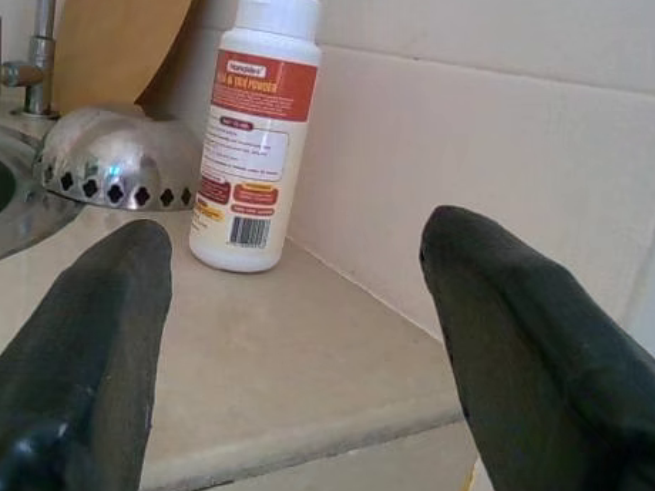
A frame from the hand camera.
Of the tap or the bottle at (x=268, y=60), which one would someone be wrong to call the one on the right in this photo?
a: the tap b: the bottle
a: the tap
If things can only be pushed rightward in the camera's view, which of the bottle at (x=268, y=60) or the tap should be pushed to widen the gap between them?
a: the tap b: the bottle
b: the bottle
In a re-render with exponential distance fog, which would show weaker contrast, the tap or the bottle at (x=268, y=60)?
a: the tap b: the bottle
a: the tap
